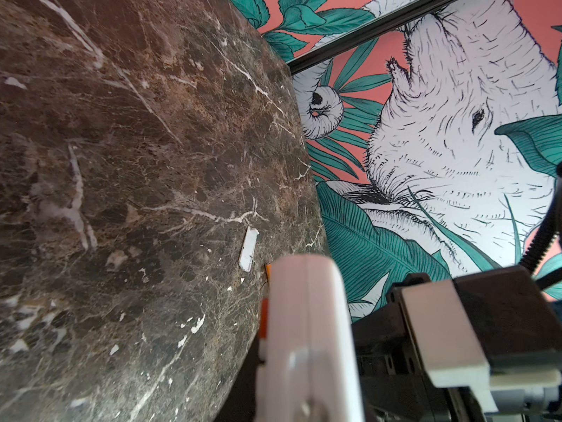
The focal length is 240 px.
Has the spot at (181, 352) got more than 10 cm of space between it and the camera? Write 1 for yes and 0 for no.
1
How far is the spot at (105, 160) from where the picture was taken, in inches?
Looks like 7.7 in.
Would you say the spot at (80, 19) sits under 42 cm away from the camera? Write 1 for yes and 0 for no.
1
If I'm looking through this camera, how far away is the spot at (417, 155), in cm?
Roughly 68.3 cm from the viewpoint.
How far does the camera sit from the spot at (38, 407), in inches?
Approximately 5.6 in.
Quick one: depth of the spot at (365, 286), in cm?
Looks like 79.6 cm.
